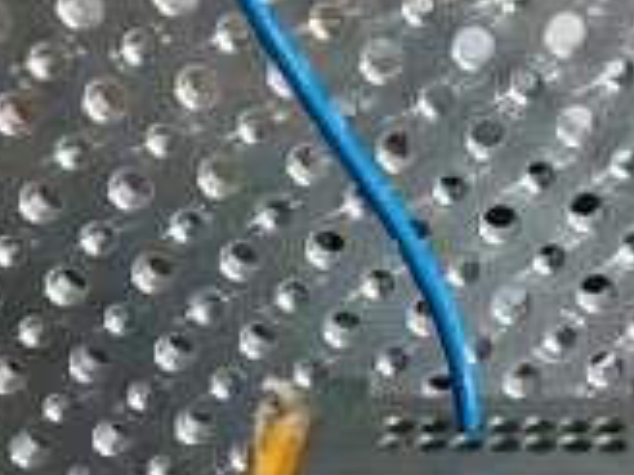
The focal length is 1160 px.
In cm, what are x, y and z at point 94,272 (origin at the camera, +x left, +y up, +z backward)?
(5.0, -0.8, -27.8)

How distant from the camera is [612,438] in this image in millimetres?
116

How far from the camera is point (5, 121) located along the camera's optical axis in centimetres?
27.0

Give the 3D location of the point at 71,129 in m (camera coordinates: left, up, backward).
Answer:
(0.053, 0.023, -0.267)

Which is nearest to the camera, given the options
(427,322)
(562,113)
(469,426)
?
(469,426)

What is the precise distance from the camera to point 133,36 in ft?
0.851

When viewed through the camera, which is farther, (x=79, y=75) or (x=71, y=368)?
(x=71, y=368)

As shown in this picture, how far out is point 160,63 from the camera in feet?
0.854

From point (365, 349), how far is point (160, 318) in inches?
1.90

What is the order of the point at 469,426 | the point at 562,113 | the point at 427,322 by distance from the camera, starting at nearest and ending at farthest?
1. the point at 469,426
2. the point at 562,113
3. the point at 427,322

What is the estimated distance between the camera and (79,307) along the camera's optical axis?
0.281 metres

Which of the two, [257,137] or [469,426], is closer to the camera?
[469,426]

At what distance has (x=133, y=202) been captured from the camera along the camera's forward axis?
27.2 centimetres

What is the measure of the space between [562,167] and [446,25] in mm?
41

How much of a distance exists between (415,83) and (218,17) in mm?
44

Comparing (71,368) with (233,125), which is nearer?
(233,125)

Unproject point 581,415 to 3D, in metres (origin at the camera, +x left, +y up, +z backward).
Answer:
(-0.028, -0.019, -0.120)

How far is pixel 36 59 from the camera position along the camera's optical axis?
0.865ft

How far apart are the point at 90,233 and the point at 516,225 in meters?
0.097

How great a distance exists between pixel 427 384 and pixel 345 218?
46 millimetres

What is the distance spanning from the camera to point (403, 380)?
0.914 ft

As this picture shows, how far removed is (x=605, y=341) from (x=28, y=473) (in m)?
0.145

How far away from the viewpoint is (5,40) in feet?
0.862
